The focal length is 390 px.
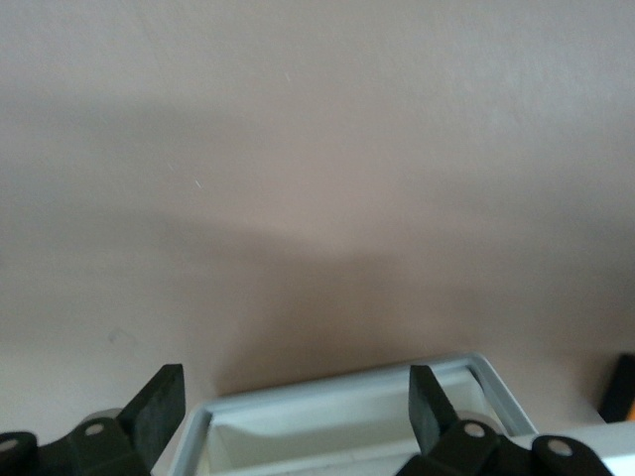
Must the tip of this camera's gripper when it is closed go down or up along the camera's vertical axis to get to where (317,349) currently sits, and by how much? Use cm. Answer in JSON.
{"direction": "down", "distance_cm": 4.1}

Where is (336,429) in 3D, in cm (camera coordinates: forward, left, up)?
(37.3, -1.6, -18.3)

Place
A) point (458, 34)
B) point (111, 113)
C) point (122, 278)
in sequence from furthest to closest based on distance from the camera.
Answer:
1. point (122, 278)
2. point (111, 113)
3. point (458, 34)

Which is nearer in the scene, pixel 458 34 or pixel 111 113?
pixel 458 34

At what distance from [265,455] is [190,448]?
7.9cm

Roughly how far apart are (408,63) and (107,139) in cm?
23.7

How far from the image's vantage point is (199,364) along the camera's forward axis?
376 mm

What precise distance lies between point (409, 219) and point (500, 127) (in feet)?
0.32

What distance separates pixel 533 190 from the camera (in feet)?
1.02

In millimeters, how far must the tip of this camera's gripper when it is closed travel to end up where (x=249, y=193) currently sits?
187

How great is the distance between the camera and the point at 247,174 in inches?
12.13

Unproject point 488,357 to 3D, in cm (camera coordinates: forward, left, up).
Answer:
(37.2, -16.3, -11.2)

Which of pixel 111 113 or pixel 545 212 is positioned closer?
pixel 111 113

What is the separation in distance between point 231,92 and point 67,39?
12.1 cm

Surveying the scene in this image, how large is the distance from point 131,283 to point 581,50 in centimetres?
40.5

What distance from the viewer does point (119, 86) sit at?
28.5 cm

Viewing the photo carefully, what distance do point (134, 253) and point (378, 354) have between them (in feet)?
0.80

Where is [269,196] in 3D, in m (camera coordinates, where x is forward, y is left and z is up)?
(0.315, 0.042, 0.037)

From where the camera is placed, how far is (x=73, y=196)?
1.038 ft

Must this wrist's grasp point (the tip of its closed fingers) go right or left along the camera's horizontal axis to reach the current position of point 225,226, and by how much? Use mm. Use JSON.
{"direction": "left", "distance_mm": 70}

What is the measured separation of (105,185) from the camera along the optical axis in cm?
31.3

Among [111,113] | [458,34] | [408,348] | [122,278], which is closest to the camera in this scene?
[458,34]

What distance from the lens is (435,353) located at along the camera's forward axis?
1.215ft

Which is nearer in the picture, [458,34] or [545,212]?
[458,34]

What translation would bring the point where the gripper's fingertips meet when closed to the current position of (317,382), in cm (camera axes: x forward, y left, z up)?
(21.3, -0.8, -7.5)

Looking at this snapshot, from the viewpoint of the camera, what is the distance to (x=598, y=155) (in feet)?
0.99

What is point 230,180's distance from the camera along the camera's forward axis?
1.018ft
